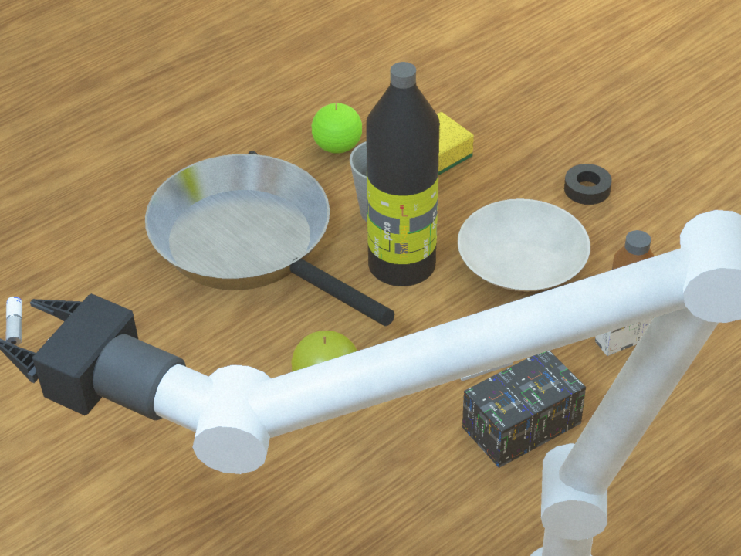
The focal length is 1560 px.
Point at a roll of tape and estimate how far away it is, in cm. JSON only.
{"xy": [586, 191], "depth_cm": 208.6}
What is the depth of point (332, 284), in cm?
191.2
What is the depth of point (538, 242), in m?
2.038
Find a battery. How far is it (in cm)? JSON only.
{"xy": [14, 320], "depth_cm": 143.5}
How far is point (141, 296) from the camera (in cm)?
198.1
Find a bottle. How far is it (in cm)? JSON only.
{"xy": [402, 181], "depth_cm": 186.4}
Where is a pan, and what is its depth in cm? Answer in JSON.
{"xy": [247, 226], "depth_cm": 206.5}
